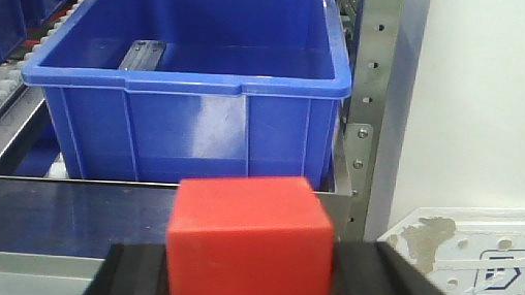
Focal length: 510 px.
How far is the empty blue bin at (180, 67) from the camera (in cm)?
54.3
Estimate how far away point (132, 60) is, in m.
0.799
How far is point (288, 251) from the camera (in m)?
0.102
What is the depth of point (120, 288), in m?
0.095
